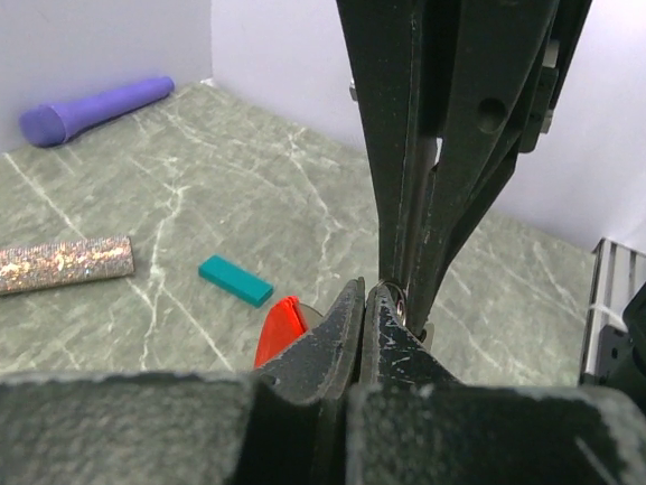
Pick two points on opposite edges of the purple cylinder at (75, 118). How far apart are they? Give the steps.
True size ≈ 21.5 cm
Opposite edges: (21, 132), (169, 95)
Apparent size = √((169 - 21)² + (132 - 95)²) = 153 px
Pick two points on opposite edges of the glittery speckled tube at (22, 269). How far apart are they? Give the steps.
True size ≈ 3.9 cm
Opposite edges: (19, 247), (26, 291)
Apparent size = √((26 - 19)² + (291 - 247)²) = 45 px
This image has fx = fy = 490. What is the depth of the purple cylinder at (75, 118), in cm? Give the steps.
Distance from the camera = focal length × true size / apparent size = 490 × 21.5 / 153 = 68.9 cm
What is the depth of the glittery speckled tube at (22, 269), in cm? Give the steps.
Distance from the camera = focal length × true size / apparent size = 490 × 3.9 / 45 = 42.5 cm
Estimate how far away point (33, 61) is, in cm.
56.9
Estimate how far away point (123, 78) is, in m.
0.69
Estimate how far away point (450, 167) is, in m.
0.14
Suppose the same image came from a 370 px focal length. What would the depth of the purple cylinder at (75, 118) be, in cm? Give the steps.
Distance from the camera = focal length × true size / apparent size = 370 × 21.5 / 153 = 52.0 cm
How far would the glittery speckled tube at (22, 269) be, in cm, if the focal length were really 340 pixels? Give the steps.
Distance from the camera = focal length × true size / apparent size = 340 × 3.9 / 45 = 29.5 cm
